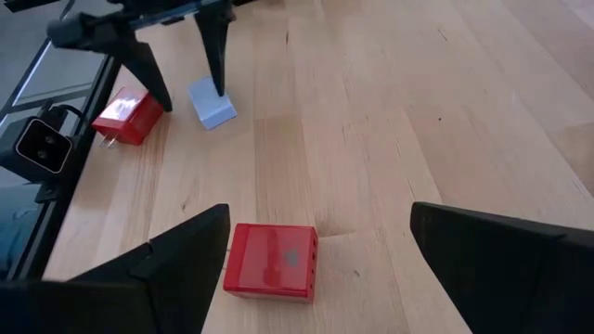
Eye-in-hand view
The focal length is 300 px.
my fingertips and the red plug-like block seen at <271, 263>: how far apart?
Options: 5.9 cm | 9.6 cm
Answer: 9.6 cm
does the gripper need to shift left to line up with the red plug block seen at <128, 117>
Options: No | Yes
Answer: Yes
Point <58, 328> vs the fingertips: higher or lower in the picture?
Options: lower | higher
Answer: lower
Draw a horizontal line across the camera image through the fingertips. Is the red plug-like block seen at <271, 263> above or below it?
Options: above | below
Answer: below
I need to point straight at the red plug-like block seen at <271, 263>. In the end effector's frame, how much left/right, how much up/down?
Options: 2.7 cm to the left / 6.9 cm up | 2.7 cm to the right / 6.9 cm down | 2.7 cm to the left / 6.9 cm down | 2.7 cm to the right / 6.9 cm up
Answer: 2.7 cm to the left / 6.9 cm down
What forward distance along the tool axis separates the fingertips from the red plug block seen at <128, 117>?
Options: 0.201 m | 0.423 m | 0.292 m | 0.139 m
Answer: 0.201 m
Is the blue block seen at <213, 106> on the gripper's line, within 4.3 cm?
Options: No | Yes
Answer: No
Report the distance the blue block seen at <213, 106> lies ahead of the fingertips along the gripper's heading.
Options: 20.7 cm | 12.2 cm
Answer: 20.7 cm
